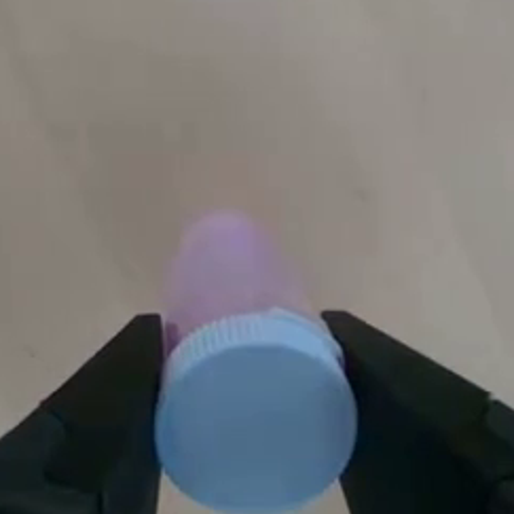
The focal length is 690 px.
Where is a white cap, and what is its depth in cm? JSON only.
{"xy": [257, 411], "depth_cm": 8.3}
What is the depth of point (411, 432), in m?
0.072
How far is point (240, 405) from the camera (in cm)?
8.3
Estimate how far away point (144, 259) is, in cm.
19.6
